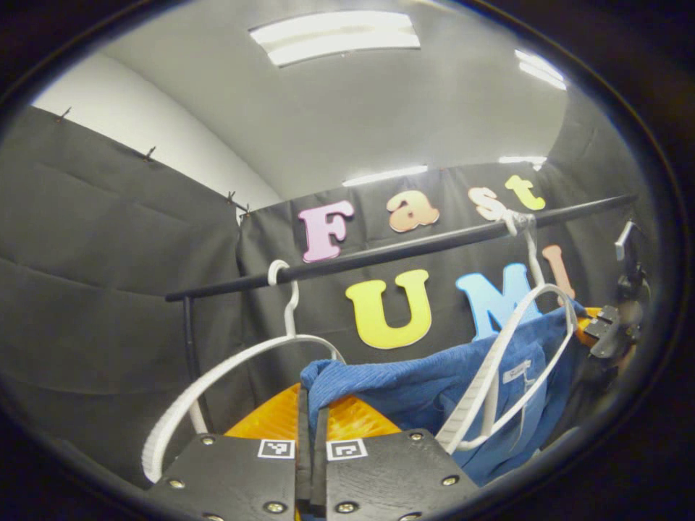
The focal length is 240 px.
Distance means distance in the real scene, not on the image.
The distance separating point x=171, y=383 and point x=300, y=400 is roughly 31.3 in.
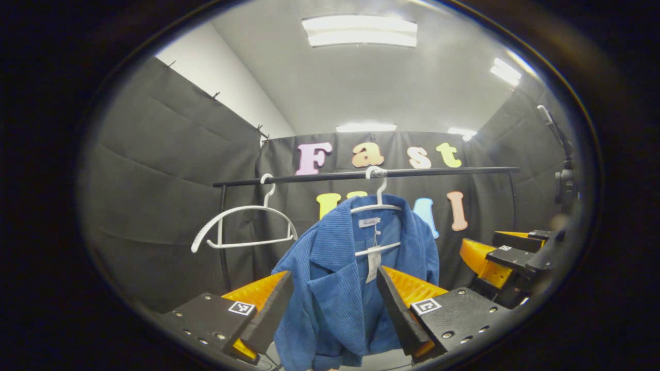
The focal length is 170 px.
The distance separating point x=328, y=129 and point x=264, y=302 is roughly 123.8 in.
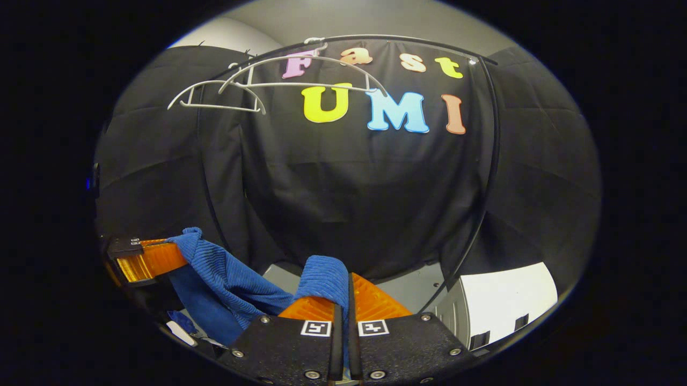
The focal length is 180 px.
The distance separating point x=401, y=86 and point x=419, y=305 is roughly 55.5 in.
